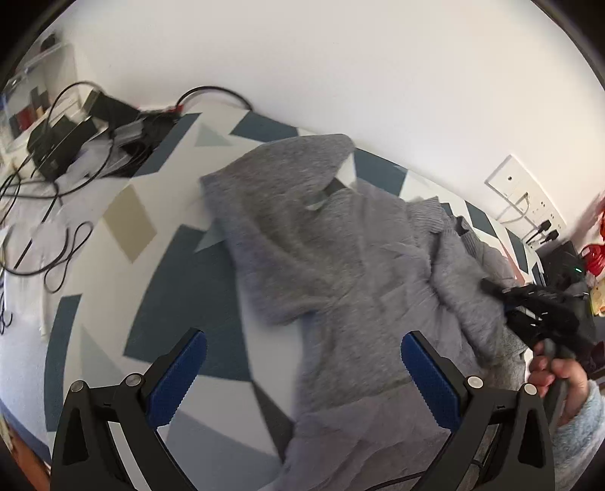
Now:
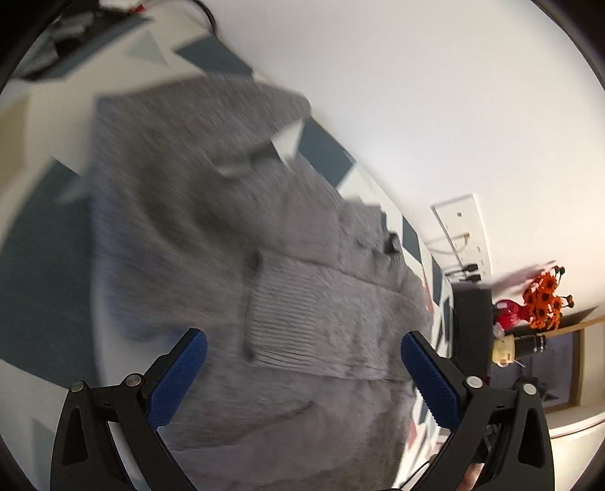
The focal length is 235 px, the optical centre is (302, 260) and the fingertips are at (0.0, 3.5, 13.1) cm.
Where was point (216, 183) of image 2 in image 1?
[309, 215]
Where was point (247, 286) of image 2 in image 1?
[353, 277]
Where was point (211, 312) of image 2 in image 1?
[331, 297]
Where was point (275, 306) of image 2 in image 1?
[378, 289]
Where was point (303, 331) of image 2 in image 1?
[405, 306]
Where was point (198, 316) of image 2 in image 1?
[322, 300]
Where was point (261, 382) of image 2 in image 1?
[378, 352]
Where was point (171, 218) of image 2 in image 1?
[286, 242]
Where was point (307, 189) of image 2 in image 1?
[374, 203]
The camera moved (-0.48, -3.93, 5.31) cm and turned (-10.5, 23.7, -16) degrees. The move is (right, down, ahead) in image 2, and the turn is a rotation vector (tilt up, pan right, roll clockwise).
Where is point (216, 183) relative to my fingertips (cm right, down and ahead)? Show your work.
Match in image 1: (309, 215)
Lens distortion: too large to triangulate
Depth ~ 15.0 cm
Right of the camera ~ -6.0 cm
Down from the camera ~ -5.4 cm
Offset = (right, down, depth) - fingertips = (-6.0, -5.4, 15.0) - (0.0, 3.5, 13.1) = (-6.0, -8.9, 1.9) cm
Would closing now pinch that exact spot? no
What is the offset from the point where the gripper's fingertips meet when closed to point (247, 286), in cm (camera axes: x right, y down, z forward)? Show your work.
Match in image 1: (353, 277)
Lens distortion: small
With the camera's turn undone = (353, 277) rotated by (10.5, -23.7, 16) degrees = (255, 233)
Parallax in y = 233 - 286 = -53 px
Pixels from centre = 233 - 260 = -27 px
Depth = (focal length * move down - pixels from centre * move ahead) / parallax = (235 * (-3.93) - (-27) * 5.31) / (-53) = (-923.55 - (-143.37)) / (-53) = -780.18 / (-53) = 14.7 cm
Right of the camera = (x - centre x) * depth / focal length = (247 - 302) * 14.7 / 235 = -3.4 cm
Down from the camera = (y - centre y) * depth / focal length = (286 - 260) * 14.7 / 235 = 1.6 cm
Offset = (right, down, depth) - fingertips = (-3.4, 1.6, 14.7) - (0.0, 3.5, 13.1) = (-3.4, -1.9, 1.6) cm
Would closing now pinch that exact spot? no
